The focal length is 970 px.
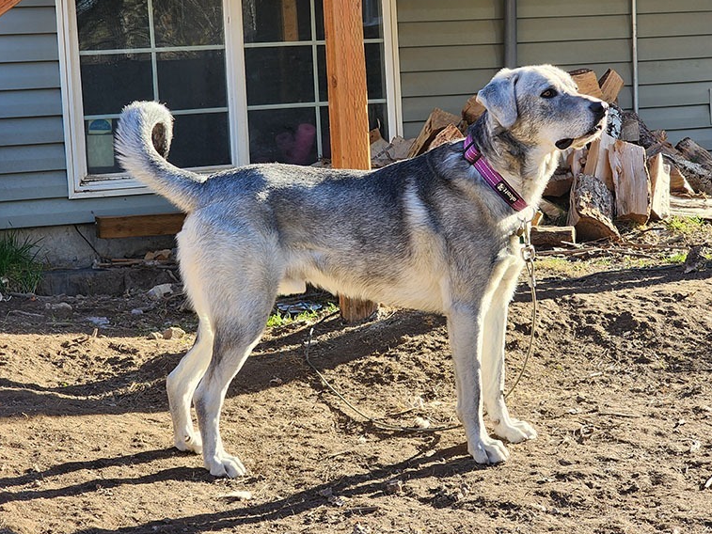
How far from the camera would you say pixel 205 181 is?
430cm

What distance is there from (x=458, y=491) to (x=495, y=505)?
0.69 feet

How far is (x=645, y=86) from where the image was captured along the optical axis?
10.2 m

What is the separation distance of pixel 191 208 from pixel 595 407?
228cm

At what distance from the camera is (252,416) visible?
496 cm

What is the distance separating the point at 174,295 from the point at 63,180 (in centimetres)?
169

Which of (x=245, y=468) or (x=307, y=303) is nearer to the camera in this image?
(x=245, y=468)

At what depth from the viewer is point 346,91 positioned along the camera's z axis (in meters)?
5.62

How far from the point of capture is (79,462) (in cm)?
428

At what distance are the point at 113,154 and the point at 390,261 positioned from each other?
4.86 metres

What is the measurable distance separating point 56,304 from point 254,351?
2.31m

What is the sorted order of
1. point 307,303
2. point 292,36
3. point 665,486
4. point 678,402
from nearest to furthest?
point 665,486, point 678,402, point 307,303, point 292,36

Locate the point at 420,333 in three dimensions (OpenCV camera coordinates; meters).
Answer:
(0.38, 0.39, 5.72)

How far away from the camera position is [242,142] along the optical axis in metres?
8.73

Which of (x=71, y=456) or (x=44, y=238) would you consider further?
(x=44, y=238)

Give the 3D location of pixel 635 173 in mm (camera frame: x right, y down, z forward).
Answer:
(2357, -791, 8275)

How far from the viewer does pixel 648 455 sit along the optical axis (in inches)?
166

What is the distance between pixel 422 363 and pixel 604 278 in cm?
166

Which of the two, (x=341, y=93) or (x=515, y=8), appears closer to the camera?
(x=341, y=93)

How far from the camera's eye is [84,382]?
17.7 ft

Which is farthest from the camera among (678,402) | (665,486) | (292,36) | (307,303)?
(292,36)

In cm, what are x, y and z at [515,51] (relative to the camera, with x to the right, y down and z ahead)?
(157, -212, 958)

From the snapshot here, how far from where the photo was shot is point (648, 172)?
27.8 feet
